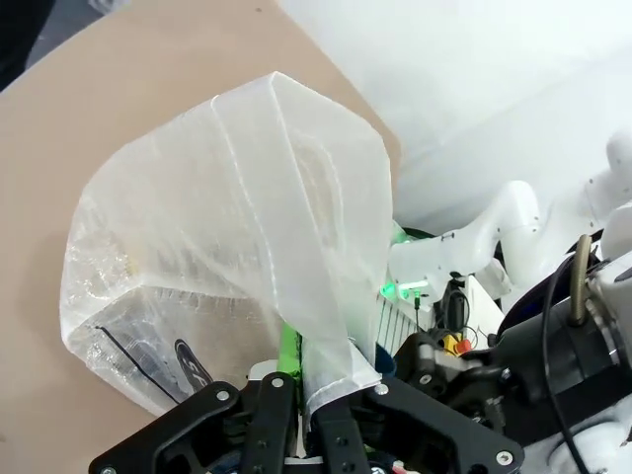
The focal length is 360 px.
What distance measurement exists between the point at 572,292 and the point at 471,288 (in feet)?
3.582

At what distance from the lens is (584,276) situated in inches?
5.46

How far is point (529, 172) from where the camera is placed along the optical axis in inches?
56.51

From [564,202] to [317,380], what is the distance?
710mm

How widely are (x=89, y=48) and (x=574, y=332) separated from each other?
0.520m

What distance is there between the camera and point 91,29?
329 mm

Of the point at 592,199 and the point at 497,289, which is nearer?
the point at 592,199

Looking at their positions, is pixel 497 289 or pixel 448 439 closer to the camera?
pixel 448 439

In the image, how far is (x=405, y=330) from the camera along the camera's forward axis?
90.9cm

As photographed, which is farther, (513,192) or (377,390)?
(513,192)

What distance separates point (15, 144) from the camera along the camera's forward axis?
25.2 centimetres

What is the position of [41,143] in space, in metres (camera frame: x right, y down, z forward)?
(-0.274, -0.099, 0.275)

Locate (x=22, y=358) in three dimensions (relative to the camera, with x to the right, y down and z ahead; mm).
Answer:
(-253, 101, 222)

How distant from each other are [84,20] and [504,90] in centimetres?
183.9

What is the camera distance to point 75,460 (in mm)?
225

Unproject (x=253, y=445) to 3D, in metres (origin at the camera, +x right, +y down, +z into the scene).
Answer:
(-0.016, 0.051, 0.079)

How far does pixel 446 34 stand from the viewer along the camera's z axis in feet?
3.516

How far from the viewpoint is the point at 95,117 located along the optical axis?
32.4cm

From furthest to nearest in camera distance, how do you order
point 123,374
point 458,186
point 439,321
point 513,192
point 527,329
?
point 458,186
point 439,321
point 513,192
point 123,374
point 527,329

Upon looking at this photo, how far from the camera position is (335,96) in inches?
26.59

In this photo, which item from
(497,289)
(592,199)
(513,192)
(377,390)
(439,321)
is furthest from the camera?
(497,289)

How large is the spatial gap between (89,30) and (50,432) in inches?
17.63

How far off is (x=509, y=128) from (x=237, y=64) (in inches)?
48.92
